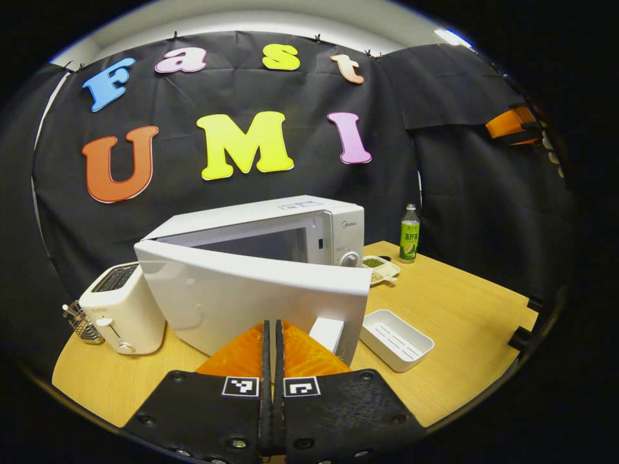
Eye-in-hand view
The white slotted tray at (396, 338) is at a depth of 307 millimetres.
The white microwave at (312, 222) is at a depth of 376 millimetres.
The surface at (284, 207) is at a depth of 413 millimetres.
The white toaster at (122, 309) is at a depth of 202 millimetres.
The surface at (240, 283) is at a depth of 148 millimetres.
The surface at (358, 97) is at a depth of 808 millimetres.
